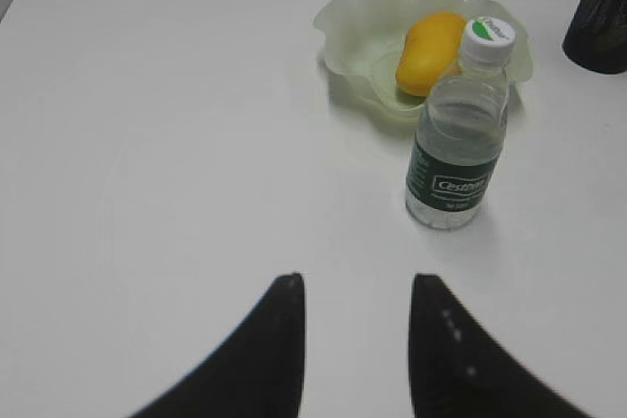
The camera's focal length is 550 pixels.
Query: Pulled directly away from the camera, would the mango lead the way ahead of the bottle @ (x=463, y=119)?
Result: yes
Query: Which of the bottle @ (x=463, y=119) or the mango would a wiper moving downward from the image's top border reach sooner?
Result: the mango
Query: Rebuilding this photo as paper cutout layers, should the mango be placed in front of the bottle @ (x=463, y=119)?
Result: no
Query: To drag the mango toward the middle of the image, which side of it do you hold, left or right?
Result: left
